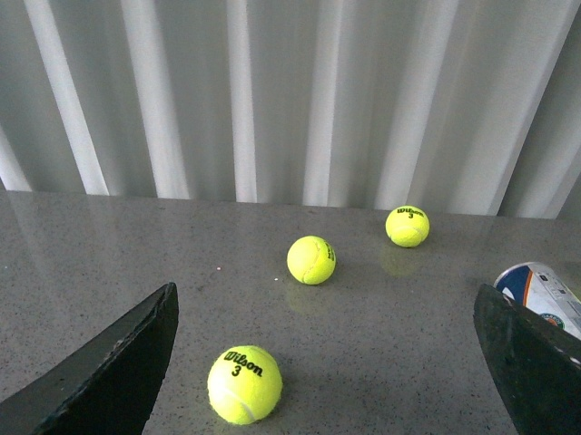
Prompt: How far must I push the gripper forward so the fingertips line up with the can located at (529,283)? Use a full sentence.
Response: The forward offset of the can located at (529,283) from the gripper's fingertips along the tool axis is 19.9 cm.

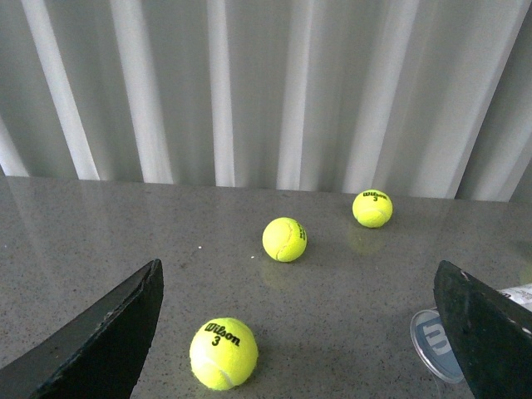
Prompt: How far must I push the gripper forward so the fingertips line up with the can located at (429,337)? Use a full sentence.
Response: The forward offset of the can located at (429,337) from the gripper's fingertips along the tool axis is 19.3 cm.

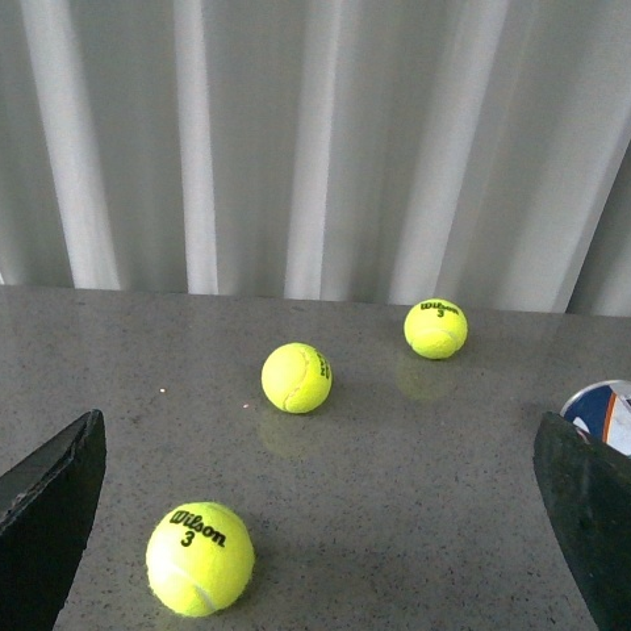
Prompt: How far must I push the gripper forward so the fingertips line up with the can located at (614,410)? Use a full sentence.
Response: The forward offset of the can located at (614,410) from the gripper's fingertips along the tool axis is 19.9 cm.

